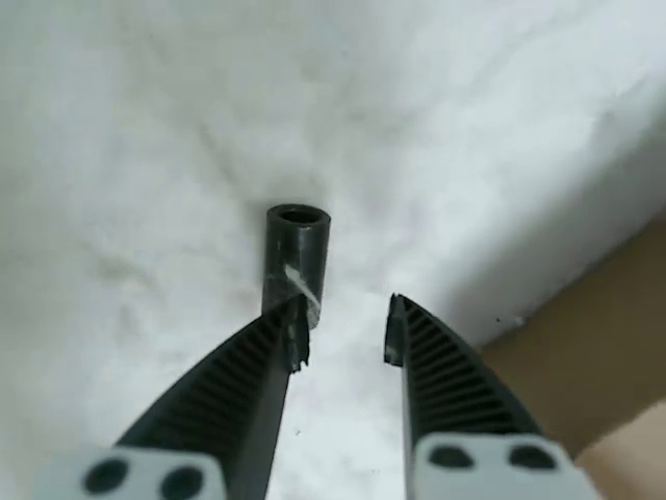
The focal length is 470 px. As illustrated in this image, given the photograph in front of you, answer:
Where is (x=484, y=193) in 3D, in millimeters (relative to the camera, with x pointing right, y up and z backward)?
(37, 15, -125)

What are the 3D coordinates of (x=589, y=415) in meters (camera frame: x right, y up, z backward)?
(0.053, -0.036, -0.102)

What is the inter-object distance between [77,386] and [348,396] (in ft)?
0.275

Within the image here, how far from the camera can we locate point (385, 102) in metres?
0.117

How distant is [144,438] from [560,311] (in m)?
0.106

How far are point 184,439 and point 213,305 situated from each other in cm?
5.9

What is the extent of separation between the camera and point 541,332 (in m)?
0.128

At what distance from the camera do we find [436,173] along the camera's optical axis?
0.123 meters

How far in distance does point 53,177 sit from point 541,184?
128mm

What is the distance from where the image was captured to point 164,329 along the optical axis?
0.456 feet

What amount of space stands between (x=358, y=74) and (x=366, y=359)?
8.2 cm

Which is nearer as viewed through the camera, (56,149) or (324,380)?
(56,149)

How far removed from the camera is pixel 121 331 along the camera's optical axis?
0.139 metres

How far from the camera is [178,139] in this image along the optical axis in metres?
0.119

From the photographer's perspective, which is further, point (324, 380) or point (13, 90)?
point (324, 380)

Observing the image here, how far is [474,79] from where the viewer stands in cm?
11.5

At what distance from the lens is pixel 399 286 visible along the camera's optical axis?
0.135 meters

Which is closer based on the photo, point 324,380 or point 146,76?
point 146,76

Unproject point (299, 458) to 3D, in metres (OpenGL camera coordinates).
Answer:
(-0.015, -0.070, -0.157)

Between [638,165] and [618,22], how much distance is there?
36 millimetres

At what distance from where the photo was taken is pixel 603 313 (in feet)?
0.386
